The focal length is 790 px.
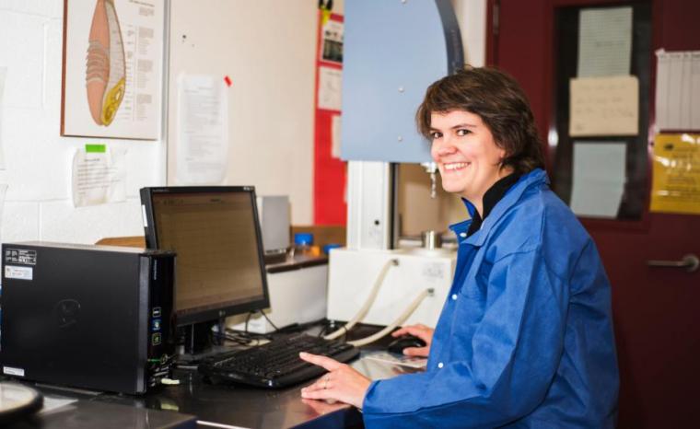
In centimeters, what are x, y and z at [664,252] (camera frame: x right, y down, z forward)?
(121, 15, 303)

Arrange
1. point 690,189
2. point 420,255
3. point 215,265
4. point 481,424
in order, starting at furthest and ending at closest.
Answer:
point 690,189
point 420,255
point 215,265
point 481,424

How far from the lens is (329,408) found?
5.10ft

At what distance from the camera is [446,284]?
2242mm

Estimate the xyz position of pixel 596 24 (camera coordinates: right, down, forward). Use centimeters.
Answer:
(100, -77, 320)

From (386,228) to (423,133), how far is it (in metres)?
0.44

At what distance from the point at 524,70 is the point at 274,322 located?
1662 mm

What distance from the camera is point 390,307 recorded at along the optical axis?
7.58 ft

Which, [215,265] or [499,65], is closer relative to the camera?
[215,265]

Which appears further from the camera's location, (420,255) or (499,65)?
(499,65)

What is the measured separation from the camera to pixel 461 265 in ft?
5.61

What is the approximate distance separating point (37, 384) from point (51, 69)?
2.35 feet

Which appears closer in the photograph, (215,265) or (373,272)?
(215,265)

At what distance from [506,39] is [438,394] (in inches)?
87.6

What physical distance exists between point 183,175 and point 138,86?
0.97 ft

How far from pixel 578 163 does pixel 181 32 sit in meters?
1.77

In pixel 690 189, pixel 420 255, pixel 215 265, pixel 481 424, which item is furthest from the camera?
pixel 690 189

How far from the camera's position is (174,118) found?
7.23ft

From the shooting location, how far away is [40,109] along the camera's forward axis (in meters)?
1.81

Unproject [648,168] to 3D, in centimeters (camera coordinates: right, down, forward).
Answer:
(117, -18, 310)

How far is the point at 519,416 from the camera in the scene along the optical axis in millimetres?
1474

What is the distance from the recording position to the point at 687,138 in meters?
3.03

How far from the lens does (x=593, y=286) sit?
1.59 metres
